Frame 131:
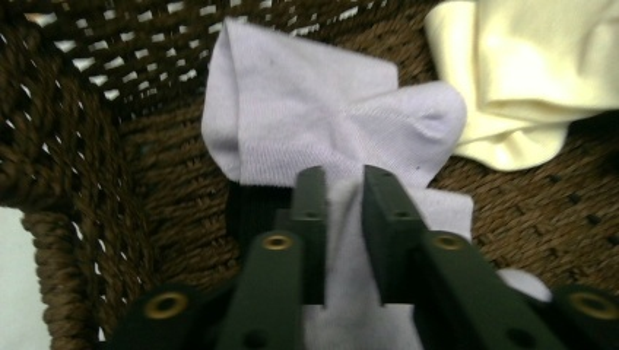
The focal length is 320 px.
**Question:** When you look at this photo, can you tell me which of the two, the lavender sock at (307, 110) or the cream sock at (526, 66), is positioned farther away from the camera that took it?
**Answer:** cream sock

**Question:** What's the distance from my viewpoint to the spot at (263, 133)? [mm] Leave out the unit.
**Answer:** 109

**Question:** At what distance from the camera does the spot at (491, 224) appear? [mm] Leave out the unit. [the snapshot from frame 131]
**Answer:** 144

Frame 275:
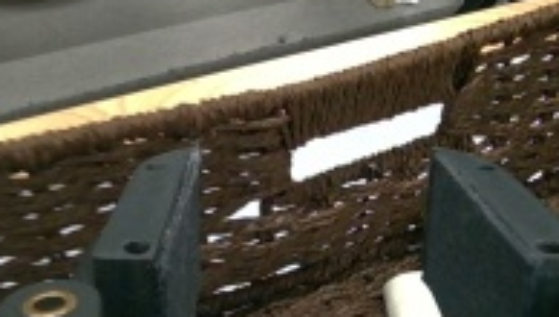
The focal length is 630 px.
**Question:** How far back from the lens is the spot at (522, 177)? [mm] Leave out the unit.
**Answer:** 327

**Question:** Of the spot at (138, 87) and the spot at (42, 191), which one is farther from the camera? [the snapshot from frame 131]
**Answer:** spot at (138, 87)

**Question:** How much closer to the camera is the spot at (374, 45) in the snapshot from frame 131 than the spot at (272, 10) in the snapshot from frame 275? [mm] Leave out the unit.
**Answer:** 1534

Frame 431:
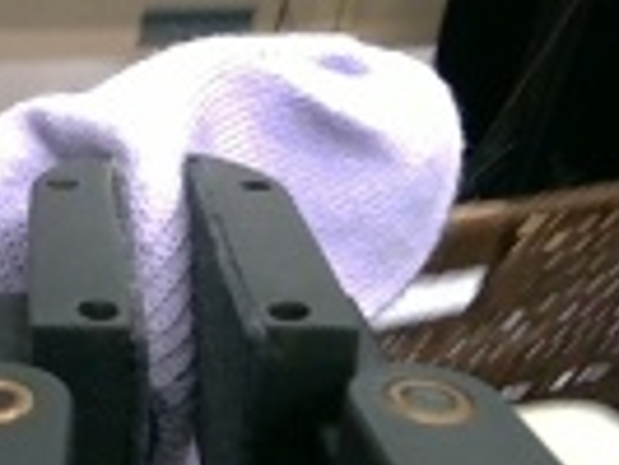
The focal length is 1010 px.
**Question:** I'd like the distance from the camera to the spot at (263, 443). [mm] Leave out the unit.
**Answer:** 81

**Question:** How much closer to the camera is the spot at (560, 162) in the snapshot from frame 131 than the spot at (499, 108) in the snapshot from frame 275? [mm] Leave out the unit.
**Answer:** 137

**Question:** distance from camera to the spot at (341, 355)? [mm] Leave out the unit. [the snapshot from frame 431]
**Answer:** 80

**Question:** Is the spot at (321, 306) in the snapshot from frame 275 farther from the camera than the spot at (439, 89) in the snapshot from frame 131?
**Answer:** Yep

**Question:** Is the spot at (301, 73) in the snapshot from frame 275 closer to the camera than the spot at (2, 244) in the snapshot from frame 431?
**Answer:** Nope

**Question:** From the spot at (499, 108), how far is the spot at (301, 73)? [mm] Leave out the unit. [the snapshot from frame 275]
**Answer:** 184

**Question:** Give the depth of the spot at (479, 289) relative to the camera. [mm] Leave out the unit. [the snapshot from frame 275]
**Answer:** 87

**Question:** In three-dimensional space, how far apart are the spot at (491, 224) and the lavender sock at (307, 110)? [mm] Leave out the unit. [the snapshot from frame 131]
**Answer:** 100

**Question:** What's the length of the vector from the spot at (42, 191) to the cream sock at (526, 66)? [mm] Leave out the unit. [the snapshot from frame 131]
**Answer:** 192

